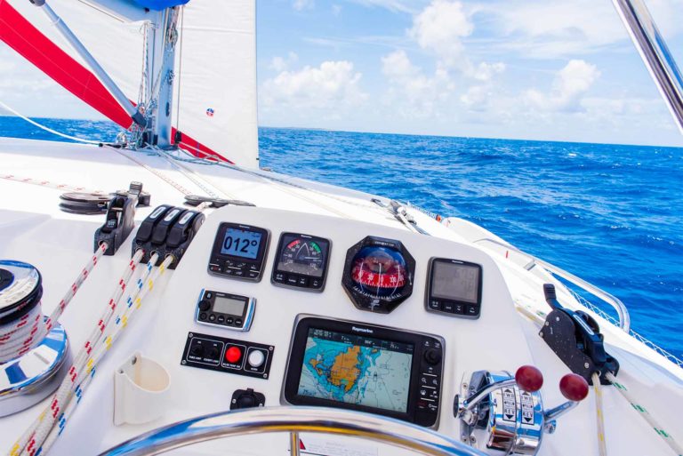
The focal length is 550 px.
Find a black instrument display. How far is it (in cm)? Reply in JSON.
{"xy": [365, 370], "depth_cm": 101.5}
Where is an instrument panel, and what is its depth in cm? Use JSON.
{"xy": [335, 313], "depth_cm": 107.3}
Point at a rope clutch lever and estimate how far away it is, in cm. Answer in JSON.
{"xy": [576, 340], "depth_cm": 104.7}
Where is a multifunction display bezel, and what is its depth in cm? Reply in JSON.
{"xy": [419, 368], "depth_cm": 101.5}
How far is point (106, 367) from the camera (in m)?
0.979
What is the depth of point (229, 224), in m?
1.135
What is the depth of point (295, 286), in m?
1.093
